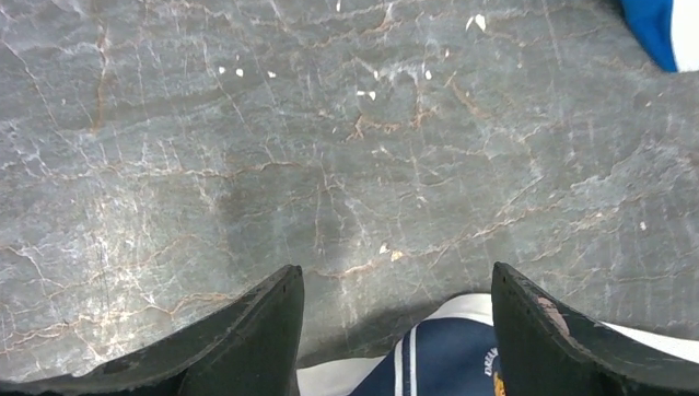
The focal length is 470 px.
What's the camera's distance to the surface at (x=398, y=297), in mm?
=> ~233 mm
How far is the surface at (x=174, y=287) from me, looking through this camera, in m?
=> ~0.209 m
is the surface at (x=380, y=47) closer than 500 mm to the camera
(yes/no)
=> yes
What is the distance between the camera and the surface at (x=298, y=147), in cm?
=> ~22.1 cm
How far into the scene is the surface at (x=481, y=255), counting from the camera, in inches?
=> ~9.6 in
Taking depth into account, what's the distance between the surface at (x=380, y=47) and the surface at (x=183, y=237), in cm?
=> ~12.5 cm
